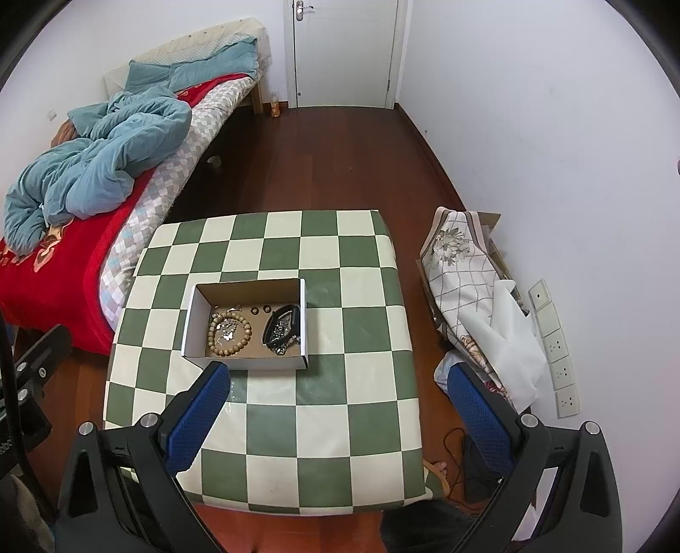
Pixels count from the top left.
What is the distance between the spot at pixel [169, 202] and the spot at pixel [278, 158], measured point to point in m?
0.974 meters
What is the distance between the spot at pixel [199, 108] and the spot at pixel [426, 331], measured point to point in m?
1.431 meters
What is the distance between the spot at pixel [358, 229] and the spot at pixel [403, 75], measured point to point in m?
2.085 meters
Compute the depth of the spot at pixel [278, 158] in camera coordinates. Give it in m.
1.442 meters
Find the depth of the spot at pixel [129, 356]. Give it in m.
0.371 meters
How much farther away does the spot at pixel [403, 75] sit than the spot at pixel [169, 202] in m?
0.986 meters
What distance is the spot at pixel [199, 108] from the camera at in m?
0.914 meters
The spot at pixel [358, 229] closer than the spot at pixel [426, 331]?
yes
